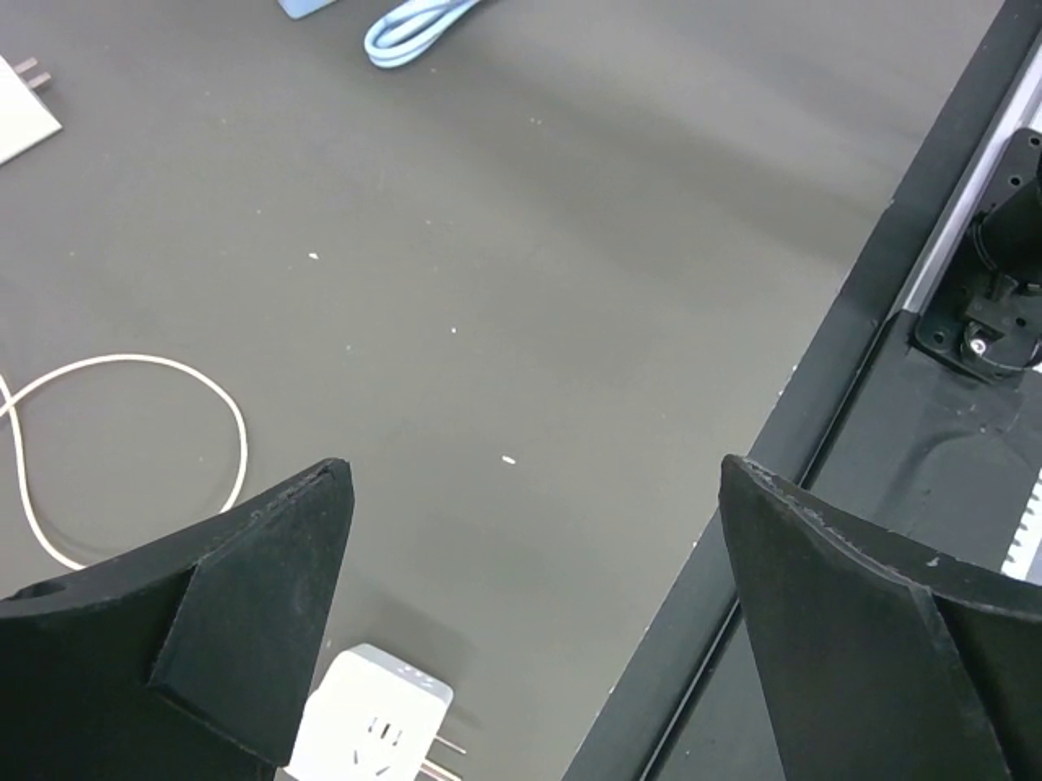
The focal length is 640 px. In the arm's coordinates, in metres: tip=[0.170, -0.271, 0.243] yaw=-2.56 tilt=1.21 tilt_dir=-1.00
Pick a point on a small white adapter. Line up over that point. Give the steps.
Small white adapter: pixel (375, 715)
Spot straight below the gripper: (528, 559)
Offset right in the picture ≈ -0.071 m
Offset up in the picture ≈ -0.075 m
Picture right, in the arm's axes = (cos(yaw), sin(yaw)) = (cos(-2.56), sin(-2.56)) = (-0.836, -0.549)
Picture up, in the arm's axes = (-sin(yaw), cos(yaw)) = (0.549, -0.836)
Move = offset right × picture right + offset up × picture up = -0.071 × (-0.836, -0.549) + (-0.075) × (0.549, -0.836) = (0.018, 0.102) m
New position = tip + move = (0.170, -0.271) + (0.018, 0.102) = (0.188, -0.169) m
Distance to move = √(0.018² + 0.102²) = 0.104 m
Already lined up (within 0.02 m)? 0.104 ≥ 0.02, so no
